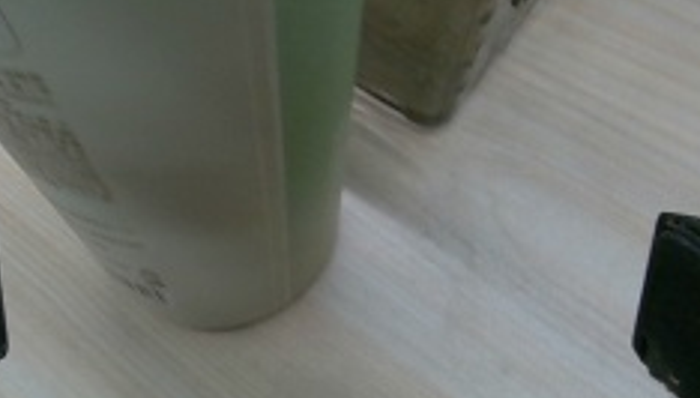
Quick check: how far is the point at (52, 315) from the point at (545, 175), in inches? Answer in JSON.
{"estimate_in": 6.6}
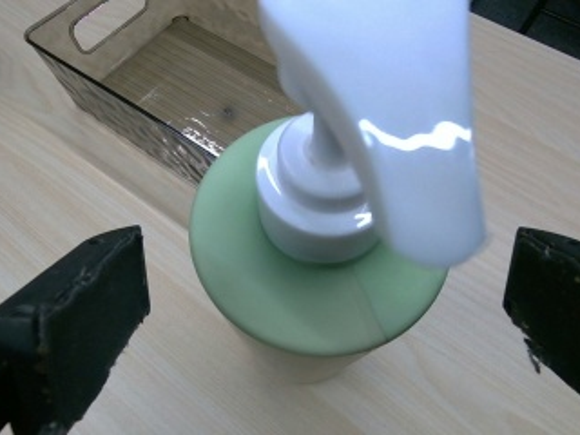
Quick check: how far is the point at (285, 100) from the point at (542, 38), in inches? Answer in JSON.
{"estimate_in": 51.3}
